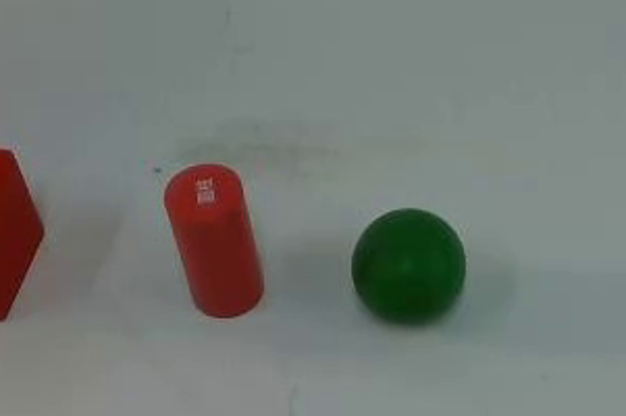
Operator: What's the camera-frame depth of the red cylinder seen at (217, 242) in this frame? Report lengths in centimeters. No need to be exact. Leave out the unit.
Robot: 46
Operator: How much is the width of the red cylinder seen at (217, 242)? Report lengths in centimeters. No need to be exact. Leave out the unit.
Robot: 3
